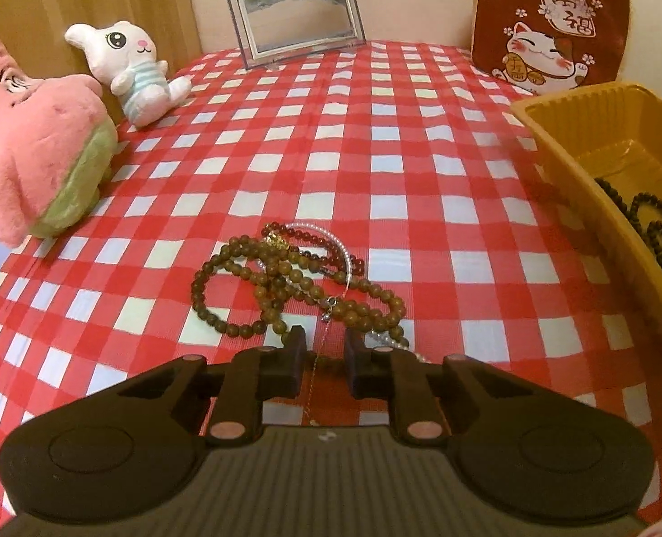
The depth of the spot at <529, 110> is 22.8 centimetres.
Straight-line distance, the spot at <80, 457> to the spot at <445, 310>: 18.2 centimetres.
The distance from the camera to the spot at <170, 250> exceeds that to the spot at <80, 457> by 18.5 centimetres.
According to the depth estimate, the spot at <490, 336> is 17.2 centimetres from the camera.
